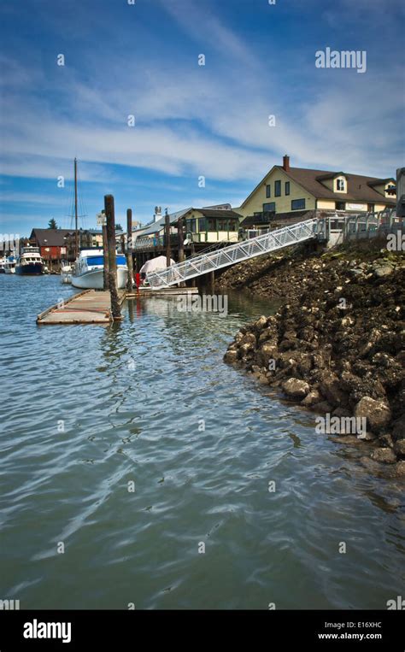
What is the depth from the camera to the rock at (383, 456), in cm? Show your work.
Edges: (370, 456), (396, 456)
Actual size across the view ≈ 36.6 cm
Size in the image = 396 - 370 = 26 px
Focal length ≈ 500 px
Distance from the camera = focal length * actual size / size in the image = 500 * 36.6 / 26 = 703.8 cm
